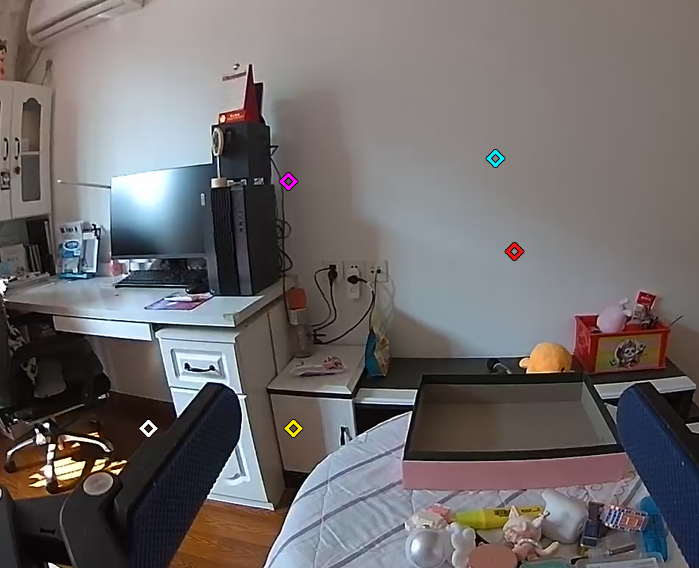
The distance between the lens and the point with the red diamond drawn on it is 5ft.
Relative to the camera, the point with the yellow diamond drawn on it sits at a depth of 5ft.
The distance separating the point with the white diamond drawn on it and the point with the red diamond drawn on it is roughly 6ft.
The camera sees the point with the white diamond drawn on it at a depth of 7ft.
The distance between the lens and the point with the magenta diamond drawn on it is 6ft.
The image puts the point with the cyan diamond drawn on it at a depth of 5ft.
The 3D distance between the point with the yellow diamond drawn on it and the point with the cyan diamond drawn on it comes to 4ft.
